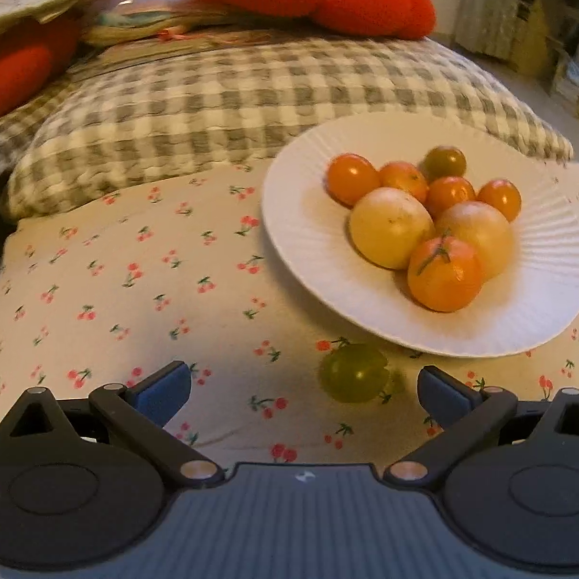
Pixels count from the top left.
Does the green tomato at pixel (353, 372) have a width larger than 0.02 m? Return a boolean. True
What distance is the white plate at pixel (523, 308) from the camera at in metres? Approximately 0.166 m.
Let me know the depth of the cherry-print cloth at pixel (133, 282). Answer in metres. Approximately 0.216 m.
